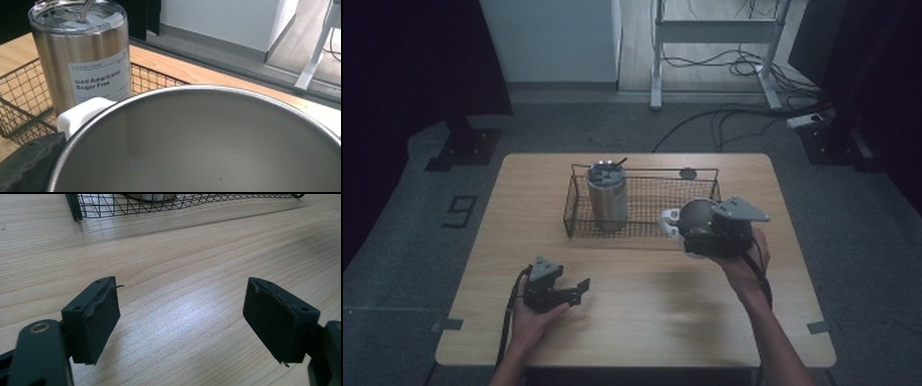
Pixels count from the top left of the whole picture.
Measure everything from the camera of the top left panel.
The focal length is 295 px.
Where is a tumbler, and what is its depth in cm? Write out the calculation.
Location: (81, 48)
Edges: (41, 58), (127, 39)
Size in pixels = sqrt((127 - 41)**2 + (58 - 39)**2) = 88 px
Actual size ~ 7.9 cm
Distance from the camera = focal length * actual size / size in pixels = 295 * 7.9 / 88 = 26.5 cm
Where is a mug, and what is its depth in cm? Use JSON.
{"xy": [193, 142], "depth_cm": 10.4}
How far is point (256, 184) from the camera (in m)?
0.103
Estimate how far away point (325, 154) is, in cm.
8.4
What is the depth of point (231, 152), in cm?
10.4
